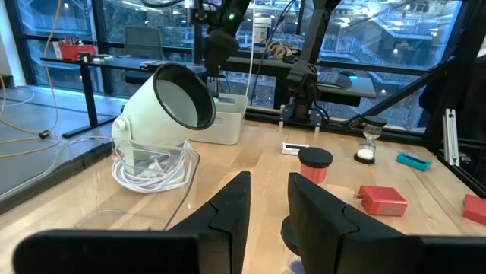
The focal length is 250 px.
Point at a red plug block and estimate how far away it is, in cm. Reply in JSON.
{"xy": [383, 202], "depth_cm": 37.2}
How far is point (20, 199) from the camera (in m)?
0.344
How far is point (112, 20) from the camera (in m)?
3.463
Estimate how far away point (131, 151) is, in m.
0.380
